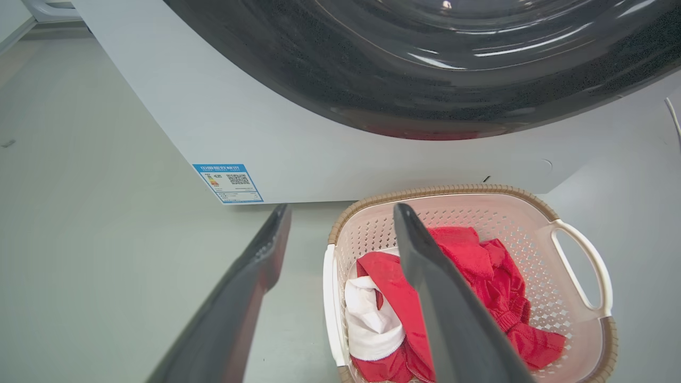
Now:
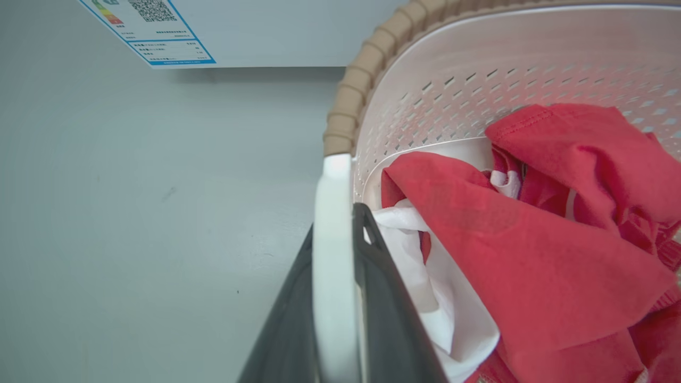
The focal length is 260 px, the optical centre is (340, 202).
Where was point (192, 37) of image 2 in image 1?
[255, 190]
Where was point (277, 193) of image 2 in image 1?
[296, 282]
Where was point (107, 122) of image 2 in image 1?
[184, 237]
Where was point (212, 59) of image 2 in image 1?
[261, 200]
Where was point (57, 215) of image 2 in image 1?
[138, 301]
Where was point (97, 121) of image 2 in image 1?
[178, 236]
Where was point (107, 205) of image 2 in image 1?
[177, 293]
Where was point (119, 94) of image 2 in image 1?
[195, 219]
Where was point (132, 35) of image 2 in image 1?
[220, 189]
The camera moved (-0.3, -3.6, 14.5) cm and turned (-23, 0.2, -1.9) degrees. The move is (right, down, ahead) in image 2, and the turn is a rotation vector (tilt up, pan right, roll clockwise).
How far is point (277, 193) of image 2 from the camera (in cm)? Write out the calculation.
Match in image 1: (296, 282)
Lens distortion: small
Without the rotation = (296, 282) rotated by (23, -0.2, 1.9) degrees = (296, 174)
Parallax in x = 296 − 277 = 19 px
Pixels from centre = 296 − 340 = -44 px
Depth = (focal length × move right − pixels from centre × move ahead) / parallax = (260 × (-0.3) − (-44) × 14.5) / 19 = (-78 − (-638)) / 19 = 560 / 19 = 29.5 cm
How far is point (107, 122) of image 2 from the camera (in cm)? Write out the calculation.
Match in image 1: (184, 237)
Lens distortion: too large to triangulate
Estimated depth ≈ 28.6 cm
